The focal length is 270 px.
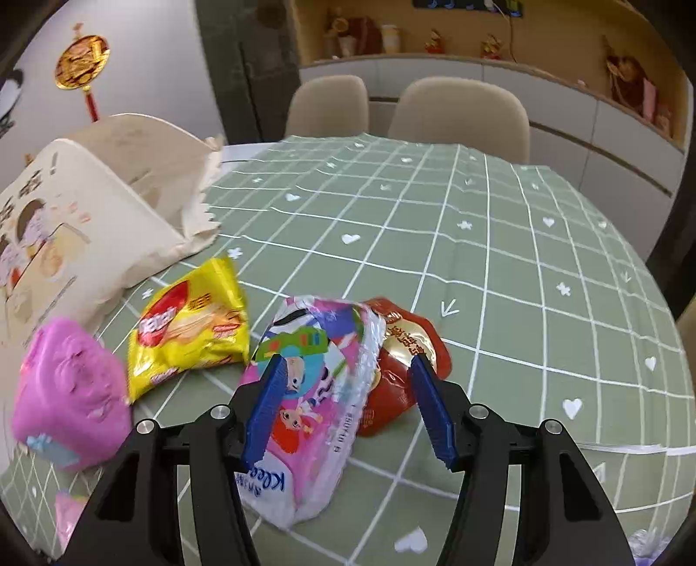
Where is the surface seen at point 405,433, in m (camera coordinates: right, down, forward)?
(0.027, 0.068, 0.116)

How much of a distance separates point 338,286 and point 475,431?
13.9cm

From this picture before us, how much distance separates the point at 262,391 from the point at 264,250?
0.545 feet

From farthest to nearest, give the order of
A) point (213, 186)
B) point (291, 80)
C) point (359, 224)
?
point (291, 80), point (213, 186), point (359, 224)

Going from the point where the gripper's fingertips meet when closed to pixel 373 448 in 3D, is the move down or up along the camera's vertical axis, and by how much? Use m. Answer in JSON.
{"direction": "down", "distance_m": 0.038}

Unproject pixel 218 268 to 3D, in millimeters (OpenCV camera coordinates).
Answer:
(-85, -16, 161)

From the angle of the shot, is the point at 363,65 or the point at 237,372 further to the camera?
the point at 363,65

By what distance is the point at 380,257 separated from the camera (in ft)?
0.674

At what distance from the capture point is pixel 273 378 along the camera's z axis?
9.6 cm

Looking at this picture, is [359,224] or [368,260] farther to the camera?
[359,224]

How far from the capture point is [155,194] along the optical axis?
0.355 metres

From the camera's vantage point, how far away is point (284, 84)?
1.049 meters

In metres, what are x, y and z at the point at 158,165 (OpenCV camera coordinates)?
(-0.360, -0.243, 0.373)

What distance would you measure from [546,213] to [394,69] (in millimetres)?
921

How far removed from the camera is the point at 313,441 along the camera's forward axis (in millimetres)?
100

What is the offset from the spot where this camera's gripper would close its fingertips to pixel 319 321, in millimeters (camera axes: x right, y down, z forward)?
(-16, -22, 5)

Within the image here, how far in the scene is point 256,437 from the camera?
7.0 cm

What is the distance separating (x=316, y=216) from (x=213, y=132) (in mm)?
1841

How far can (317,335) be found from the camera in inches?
5.13

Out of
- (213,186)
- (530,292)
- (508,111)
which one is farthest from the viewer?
(508,111)

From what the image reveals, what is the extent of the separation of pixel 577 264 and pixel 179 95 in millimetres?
2021

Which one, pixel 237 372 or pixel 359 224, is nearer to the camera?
pixel 237 372

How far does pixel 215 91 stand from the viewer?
126.7cm

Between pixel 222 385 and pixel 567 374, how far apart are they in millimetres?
214

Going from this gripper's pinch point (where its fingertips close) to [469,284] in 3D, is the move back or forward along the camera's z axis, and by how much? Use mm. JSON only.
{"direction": "forward", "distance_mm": 48}

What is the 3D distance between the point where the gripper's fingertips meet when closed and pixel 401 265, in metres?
0.096

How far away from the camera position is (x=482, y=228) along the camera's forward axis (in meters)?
0.220
